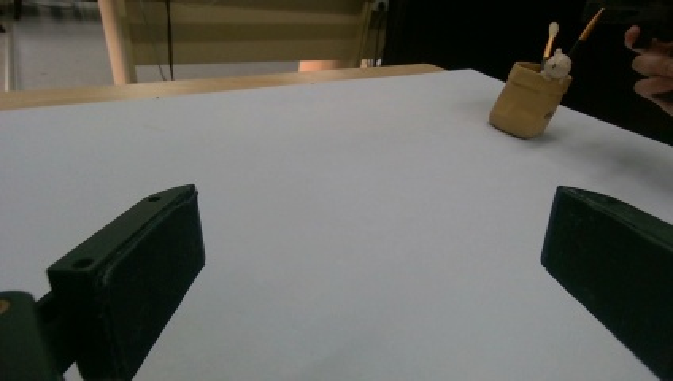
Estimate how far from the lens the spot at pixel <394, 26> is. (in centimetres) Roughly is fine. 157 cm
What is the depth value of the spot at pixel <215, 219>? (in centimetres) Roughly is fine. 23 cm
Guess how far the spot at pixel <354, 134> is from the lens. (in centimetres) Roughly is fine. 37 cm
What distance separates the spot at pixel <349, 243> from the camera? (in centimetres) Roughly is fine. 23 cm
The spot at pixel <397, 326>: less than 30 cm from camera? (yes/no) yes
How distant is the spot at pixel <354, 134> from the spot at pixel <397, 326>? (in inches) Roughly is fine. 9 in
